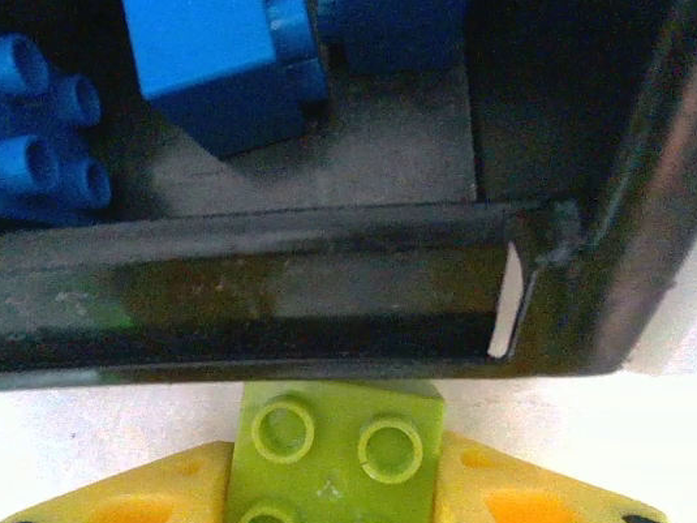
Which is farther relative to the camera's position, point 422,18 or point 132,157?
point 132,157

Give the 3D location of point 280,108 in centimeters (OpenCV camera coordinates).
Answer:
(-1.1, -2.5, 8.4)

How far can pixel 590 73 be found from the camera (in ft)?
0.153

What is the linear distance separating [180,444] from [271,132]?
0.063 m

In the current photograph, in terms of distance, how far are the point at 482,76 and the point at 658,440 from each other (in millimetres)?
71

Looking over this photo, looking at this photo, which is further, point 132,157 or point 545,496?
point 132,157

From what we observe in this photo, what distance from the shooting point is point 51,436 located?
0.332ft

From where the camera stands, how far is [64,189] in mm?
84

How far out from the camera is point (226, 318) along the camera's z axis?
2.50 inches

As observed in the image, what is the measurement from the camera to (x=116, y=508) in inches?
2.67

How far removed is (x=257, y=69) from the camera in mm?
69

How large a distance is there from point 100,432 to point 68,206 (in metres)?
0.046

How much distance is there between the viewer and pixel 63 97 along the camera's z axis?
86 millimetres

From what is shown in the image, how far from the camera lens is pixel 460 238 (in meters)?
0.053

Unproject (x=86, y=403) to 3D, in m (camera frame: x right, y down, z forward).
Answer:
(-0.054, 0.029, 0.101)

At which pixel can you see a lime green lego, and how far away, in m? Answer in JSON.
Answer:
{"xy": [335, 481], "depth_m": 0.078}

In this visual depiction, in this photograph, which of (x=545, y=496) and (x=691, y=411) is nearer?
(x=545, y=496)
